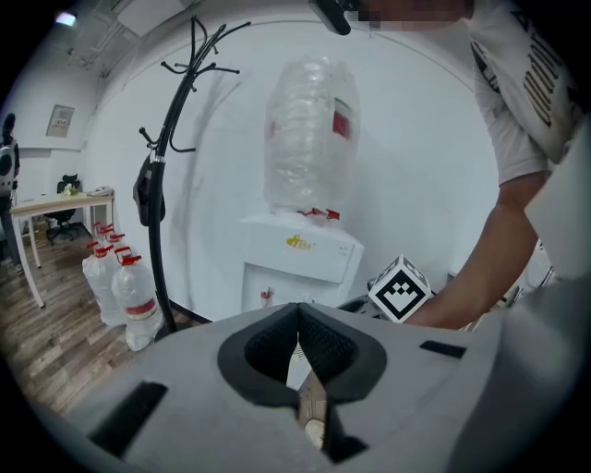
The spot at 350,123 — depth?
About 32.1 cm from the camera.

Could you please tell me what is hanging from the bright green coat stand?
The coat stand is black; a dark item hangs there.

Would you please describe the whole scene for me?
A gripper is in the foreground of an indoor room with white walls, facing a water dispenser with a large clear bottle on top. A coat stand and several plastic bottles with red tops are to the left, with a desk and a chair further back. On the right, a person in a white T-shirt is reaching in near a cube with a black-and-white pattern.

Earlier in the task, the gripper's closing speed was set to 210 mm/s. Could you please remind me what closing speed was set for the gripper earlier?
The gripper's closing speed was set to 210 mm/s.

Estimate the camera's range to the spot at 413,170.
I'd say 50.7 cm.

Which is more close to camera, the marker cube at pixel 403,288 or the spot at 346,209?
Pretty sure it's the marker cube at pixel 403,288.

Let me know the depth of the spot at 395,234.
The depth is 56.6 cm.

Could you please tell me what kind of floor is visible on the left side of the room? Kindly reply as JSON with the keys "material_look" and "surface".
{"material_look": "wood planks", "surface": "floor"}

